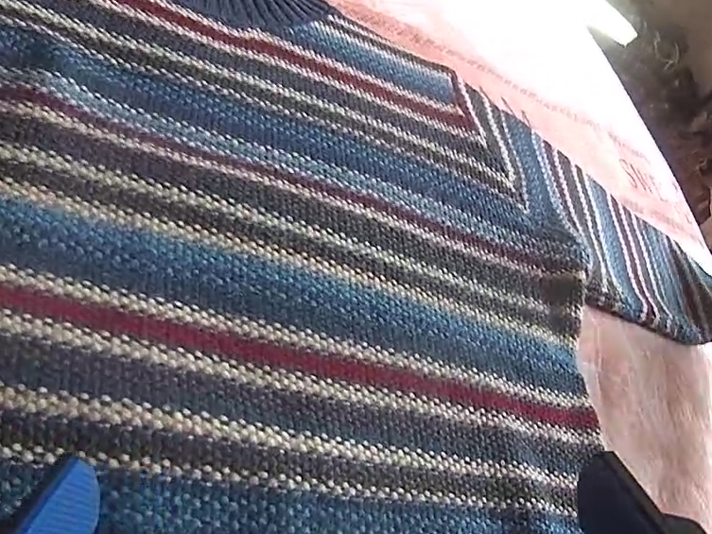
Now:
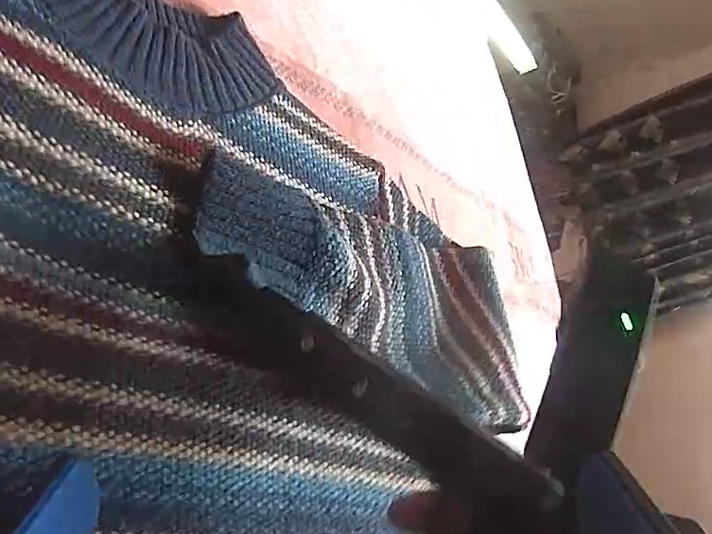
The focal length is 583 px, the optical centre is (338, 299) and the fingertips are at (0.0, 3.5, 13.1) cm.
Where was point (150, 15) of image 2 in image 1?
out of view
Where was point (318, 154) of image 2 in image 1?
[382, 57]
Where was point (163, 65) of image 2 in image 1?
out of view
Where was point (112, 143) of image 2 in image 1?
[179, 39]
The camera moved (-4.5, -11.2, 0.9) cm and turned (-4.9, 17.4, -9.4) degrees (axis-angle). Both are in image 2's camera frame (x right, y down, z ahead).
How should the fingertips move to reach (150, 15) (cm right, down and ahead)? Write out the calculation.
Same point in image 1: out of view, so can't triangulate
Depth by eye ~ 24.7 cm
Right of the camera ~ -9.1 cm
Down from the camera ~ -13.7 cm
From the fingertips = (right, down, depth) - fingertips = (-9.1, -13.7, 24.7) - (0.0, 3.5, 13.1) = (-9.1, -17.2, 11.6) cm
Would the fingertips close on that exact spot? no
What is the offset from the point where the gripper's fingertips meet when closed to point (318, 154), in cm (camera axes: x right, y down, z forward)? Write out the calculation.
Same point in image 1: (382, 57)
Lens distortion: too large to triangulate
Depth by eye ~ 33.0 cm
Right of the camera ~ -1.2 cm
Down from the camera ~ -8.4 cm
From the fingertips = (right, down, depth) - fingertips = (-1.2, -8.4, 33.0) - (0.0, 3.5, 13.1) = (-1.2, -11.9, 19.9) cm
Would the fingertips close on that exact spot? no
